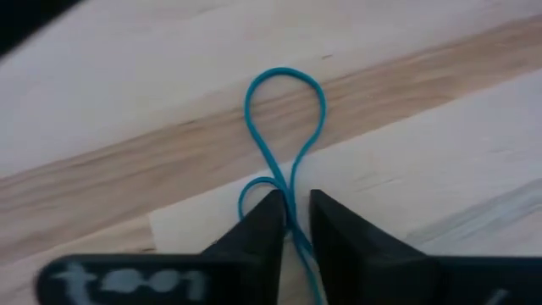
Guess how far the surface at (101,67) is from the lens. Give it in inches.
The surface at (101,67) sits about 4.7 inches away.

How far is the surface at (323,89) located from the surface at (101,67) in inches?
It comes to 3.8 inches.

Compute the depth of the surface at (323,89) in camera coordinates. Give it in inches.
I'd say 4.4 inches.

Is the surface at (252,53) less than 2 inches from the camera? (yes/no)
No

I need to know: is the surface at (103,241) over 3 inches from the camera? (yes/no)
Yes

